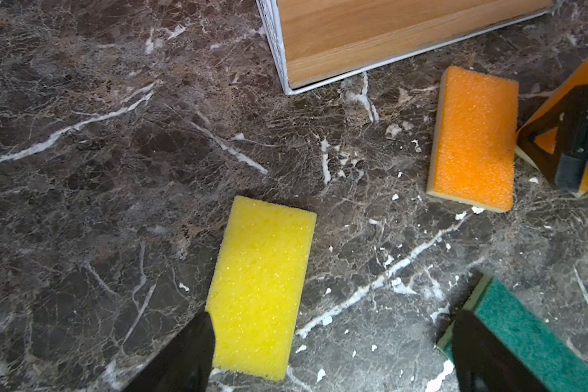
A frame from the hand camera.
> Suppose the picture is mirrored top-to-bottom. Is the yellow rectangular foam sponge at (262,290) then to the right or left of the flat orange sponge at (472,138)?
Left
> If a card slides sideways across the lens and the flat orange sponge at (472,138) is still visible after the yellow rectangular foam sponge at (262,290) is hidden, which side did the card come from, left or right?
Left
